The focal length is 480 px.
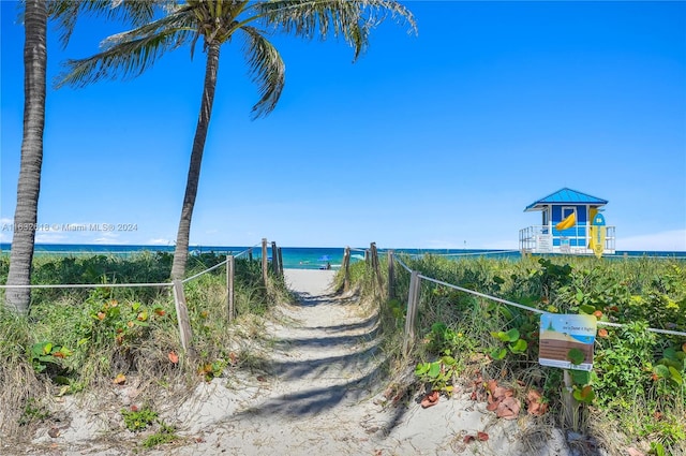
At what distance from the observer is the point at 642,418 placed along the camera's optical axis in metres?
3.65

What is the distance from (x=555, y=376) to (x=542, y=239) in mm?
20090

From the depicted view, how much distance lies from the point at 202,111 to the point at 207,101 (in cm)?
21

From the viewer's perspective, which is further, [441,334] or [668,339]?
[441,334]

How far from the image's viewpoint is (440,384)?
4.48 metres

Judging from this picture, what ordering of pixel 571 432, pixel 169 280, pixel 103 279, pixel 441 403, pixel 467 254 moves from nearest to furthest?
1. pixel 571 432
2. pixel 441 403
3. pixel 103 279
4. pixel 169 280
5. pixel 467 254

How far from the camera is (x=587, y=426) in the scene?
3666 mm

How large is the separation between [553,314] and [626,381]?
33.5 inches

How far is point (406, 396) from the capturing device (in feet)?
15.6

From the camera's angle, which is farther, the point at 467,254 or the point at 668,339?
the point at 467,254

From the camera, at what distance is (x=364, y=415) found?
4738 millimetres

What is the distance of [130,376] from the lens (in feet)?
16.5

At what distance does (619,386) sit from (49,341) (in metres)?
5.33

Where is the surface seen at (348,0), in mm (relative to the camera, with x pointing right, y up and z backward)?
(106, 4092, -8648)

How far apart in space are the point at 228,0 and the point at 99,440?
7.49 metres

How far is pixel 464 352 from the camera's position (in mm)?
4668

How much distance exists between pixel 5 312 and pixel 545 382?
218 inches

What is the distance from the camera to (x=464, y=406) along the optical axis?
14.0ft

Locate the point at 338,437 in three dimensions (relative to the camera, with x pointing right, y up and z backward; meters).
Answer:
(-0.04, -1.88, -4.32)

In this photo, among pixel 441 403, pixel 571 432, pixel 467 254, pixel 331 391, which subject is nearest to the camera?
pixel 571 432

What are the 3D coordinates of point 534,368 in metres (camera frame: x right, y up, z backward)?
(1.63, -1.20, -4.10)

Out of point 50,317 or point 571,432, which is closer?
point 571,432

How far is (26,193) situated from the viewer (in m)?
5.86
